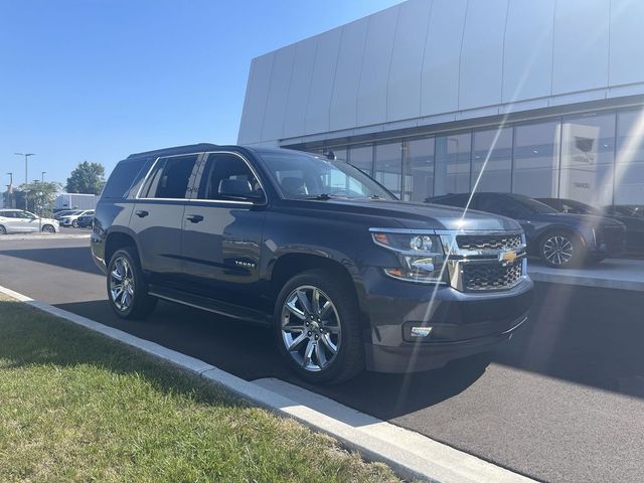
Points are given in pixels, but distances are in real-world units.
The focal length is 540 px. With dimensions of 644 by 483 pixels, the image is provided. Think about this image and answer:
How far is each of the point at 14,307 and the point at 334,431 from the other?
542 cm

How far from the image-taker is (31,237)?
27.4m

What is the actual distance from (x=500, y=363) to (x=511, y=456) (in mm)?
1796

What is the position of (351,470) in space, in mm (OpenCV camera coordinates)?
(151, 1166, 2729)

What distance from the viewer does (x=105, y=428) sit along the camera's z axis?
123 inches

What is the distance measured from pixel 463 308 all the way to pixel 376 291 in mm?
595

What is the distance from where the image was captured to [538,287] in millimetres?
9008

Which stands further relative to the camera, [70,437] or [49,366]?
[49,366]

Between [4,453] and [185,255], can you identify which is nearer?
[4,453]

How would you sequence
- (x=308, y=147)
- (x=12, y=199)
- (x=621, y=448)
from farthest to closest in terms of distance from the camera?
(x=12, y=199), (x=308, y=147), (x=621, y=448)

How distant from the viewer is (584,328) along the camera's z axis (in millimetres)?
5988

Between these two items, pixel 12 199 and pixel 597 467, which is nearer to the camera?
pixel 597 467

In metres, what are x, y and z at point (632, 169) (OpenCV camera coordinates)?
(7.94, -1.84, 13.70)

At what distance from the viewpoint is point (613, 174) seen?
14109 mm

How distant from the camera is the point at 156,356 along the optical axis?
14.7 feet

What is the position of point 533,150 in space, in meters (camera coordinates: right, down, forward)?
(6.16, -2.65, 15.57)

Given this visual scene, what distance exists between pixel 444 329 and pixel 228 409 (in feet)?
4.92

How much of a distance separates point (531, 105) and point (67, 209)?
59952mm

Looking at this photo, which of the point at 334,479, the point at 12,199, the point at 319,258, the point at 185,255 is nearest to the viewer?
the point at 334,479

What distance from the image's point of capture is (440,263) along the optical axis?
3.67 meters

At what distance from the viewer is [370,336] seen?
3699 millimetres

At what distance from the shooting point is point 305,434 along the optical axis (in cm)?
310

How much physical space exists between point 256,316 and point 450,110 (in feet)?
40.9
